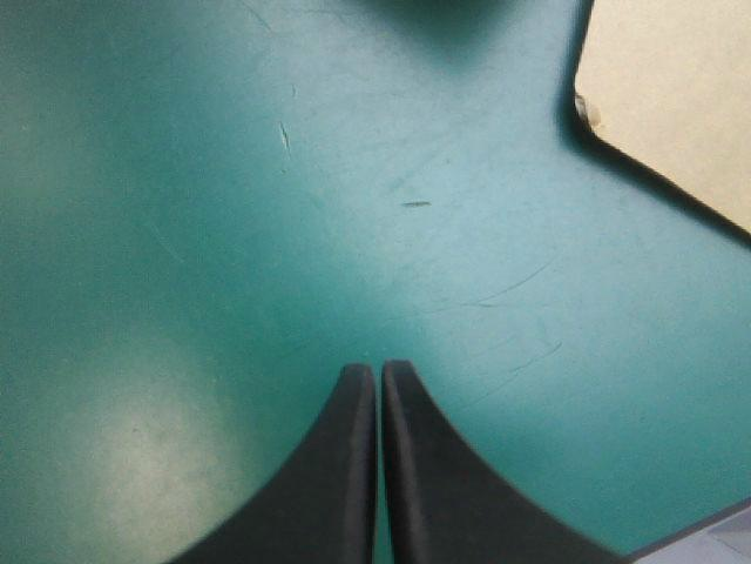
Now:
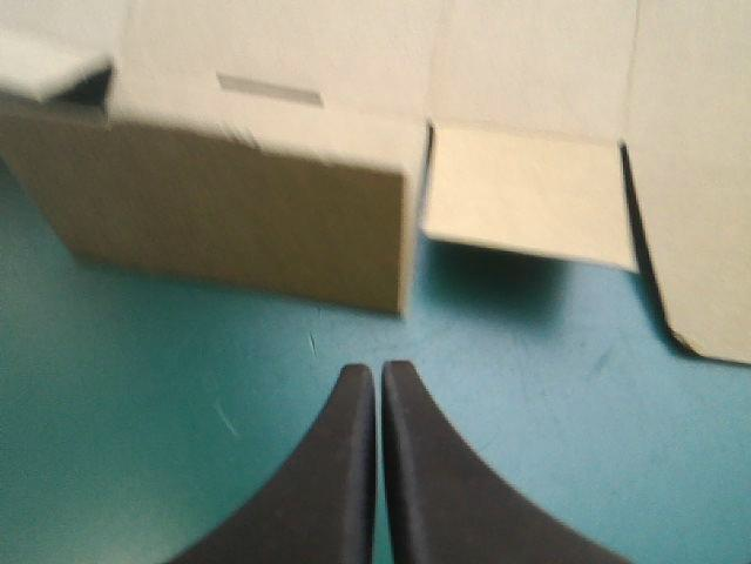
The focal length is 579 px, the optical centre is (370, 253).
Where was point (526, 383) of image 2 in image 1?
[599, 205]
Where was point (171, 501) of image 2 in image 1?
[99, 363]
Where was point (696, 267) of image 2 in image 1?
out of view
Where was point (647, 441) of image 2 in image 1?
out of view
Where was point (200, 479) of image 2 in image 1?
[136, 336]
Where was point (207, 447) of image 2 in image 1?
[143, 293]
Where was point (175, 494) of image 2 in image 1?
[104, 354]
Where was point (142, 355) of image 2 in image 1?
[42, 167]
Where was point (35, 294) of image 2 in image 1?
out of view
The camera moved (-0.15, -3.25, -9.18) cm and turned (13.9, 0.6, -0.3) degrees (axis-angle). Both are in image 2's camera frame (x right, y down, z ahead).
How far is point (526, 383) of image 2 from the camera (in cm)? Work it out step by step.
Match in image 1: (599, 205)
Lens distortion: small
With the camera's turn undone = (599, 205) rotated by (-13.9, -0.6, 0.3) degrees = (594, 347)
Disparity in x = 594 - 526 = 68 px
Pixels from centre = 594 - 370 = 224 px
Depth = (focal length * move right - pixels from centre * move ahead) / disparity = (579 * (-0.15) - 224 * (-9.18)) / 68 = (-86.85 - (-2056.32)) / 68 = 1969.47 / 68 = 29.0 cm
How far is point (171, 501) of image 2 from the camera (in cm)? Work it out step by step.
Match in image 1: (99, 363)
Lens distortion: small
With the camera's turn undone = (99, 363) rotated by (-13.9, -0.6, 0.3) degrees = (68, 518)
Disparity in x = 68 - 171 = -103 px
Pixels from centre = 68 - 370 = -302 px
Depth = (focal length * move right - pixels from centre * move ahead) / disparity = (579 * (-0.15) - (-302) * (-9.18)) / (-103) = (-86.85 - 2772.36) / (-103) = -2859.21 / (-103) = 27.8 cm
